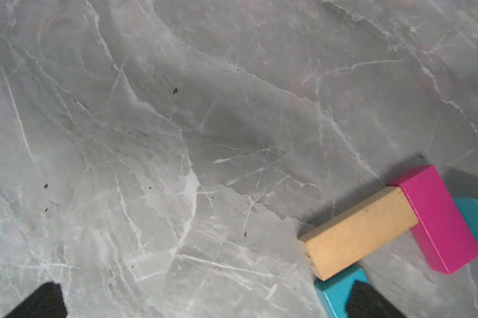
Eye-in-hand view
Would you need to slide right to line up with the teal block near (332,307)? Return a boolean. True
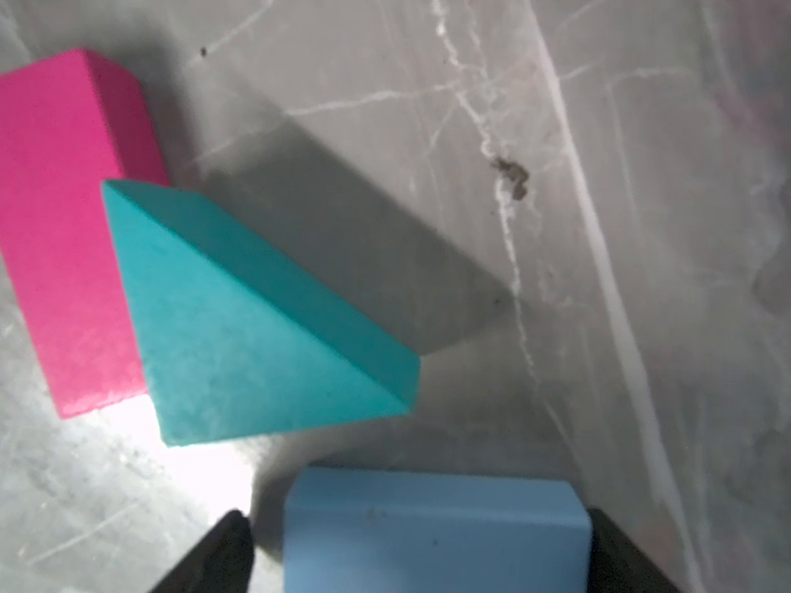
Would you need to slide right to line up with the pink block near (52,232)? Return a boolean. False
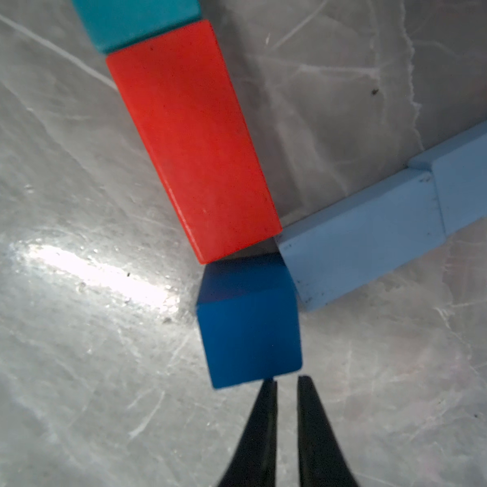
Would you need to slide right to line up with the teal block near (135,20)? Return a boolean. False
